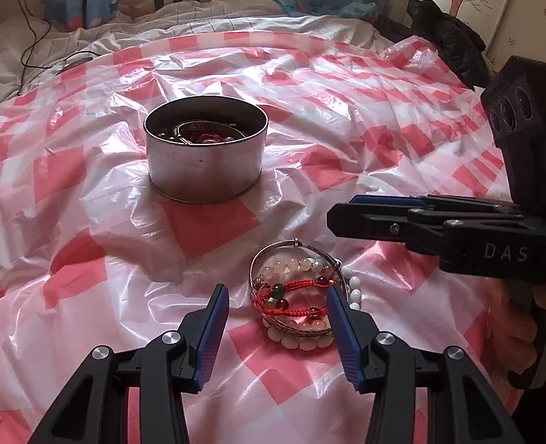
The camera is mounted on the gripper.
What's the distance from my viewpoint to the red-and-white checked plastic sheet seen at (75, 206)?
14.5cm
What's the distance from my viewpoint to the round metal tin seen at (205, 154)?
14.7cm
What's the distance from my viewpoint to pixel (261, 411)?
9.7cm
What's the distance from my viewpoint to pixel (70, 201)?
14.8cm
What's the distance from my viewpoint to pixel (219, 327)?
9.8cm
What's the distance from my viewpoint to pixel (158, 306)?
12.5cm
